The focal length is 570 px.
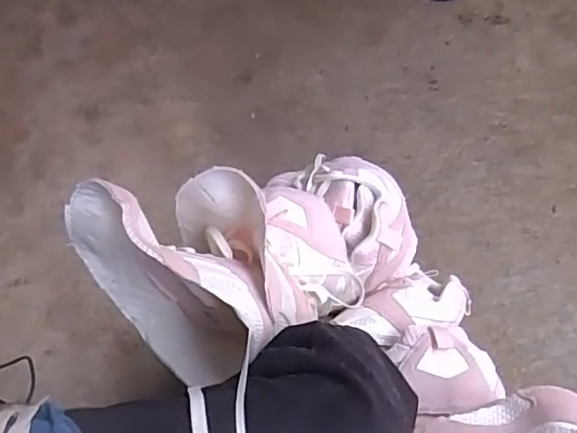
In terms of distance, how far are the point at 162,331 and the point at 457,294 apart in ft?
1.04

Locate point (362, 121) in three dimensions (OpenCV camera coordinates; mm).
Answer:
(133, -169, 1016)

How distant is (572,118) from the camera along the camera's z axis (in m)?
1.04

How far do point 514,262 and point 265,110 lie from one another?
487 mm

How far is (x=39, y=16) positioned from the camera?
1.08 meters

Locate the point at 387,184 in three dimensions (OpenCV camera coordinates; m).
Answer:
(0.104, -0.034, 0.598)

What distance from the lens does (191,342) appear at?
56.8 centimetres

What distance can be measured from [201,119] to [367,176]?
459mm

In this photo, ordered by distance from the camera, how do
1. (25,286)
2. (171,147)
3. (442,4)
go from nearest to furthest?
(25,286)
(171,147)
(442,4)

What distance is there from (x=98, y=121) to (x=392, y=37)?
559mm

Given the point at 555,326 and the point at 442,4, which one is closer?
the point at 555,326

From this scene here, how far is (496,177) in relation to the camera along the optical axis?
965mm

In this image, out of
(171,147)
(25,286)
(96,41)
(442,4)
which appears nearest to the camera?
(25,286)

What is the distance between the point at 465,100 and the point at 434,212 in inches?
9.94

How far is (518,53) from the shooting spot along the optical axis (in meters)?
1.11

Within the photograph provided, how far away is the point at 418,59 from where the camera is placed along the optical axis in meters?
1.10

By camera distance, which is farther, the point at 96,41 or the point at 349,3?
the point at 349,3

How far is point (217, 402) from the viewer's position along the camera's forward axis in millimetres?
354

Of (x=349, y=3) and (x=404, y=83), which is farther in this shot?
(x=349, y=3)

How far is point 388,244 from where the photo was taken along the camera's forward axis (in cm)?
56.7

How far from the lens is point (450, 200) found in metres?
0.92

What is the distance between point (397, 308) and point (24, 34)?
35.06 inches

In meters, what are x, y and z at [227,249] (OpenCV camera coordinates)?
(-0.055, 0.030, 0.511)
